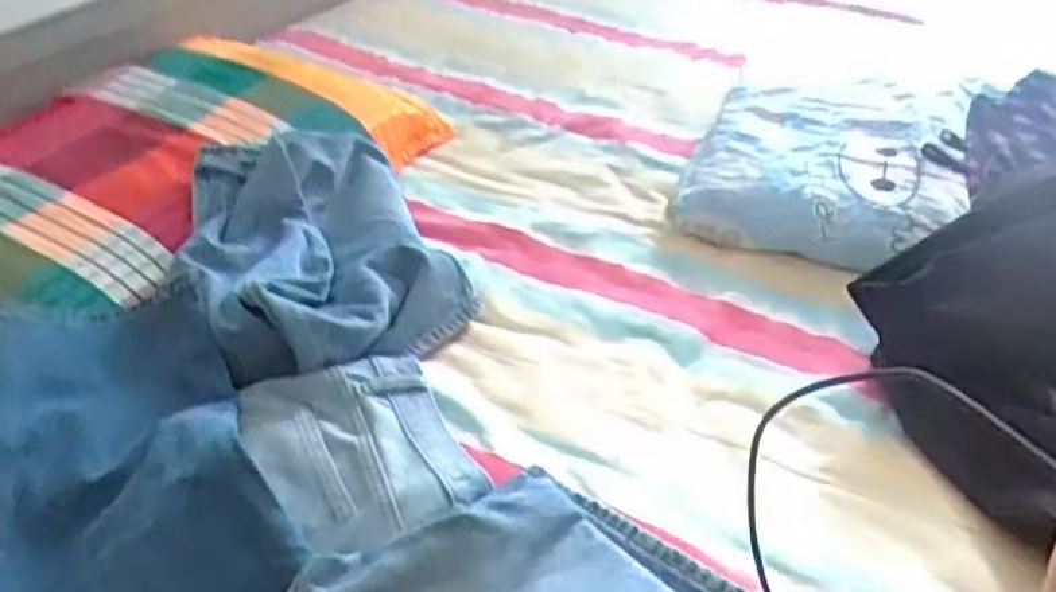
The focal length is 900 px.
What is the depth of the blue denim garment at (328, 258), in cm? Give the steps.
Opposite edges: (177, 262), (457, 262)
Actual span: about 26.9 cm
Span in pixels = 457 - 177 = 280 px
Depth = focal length * actual span / span in pixels = 900 * 26.9 / 280 = 86.5 cm
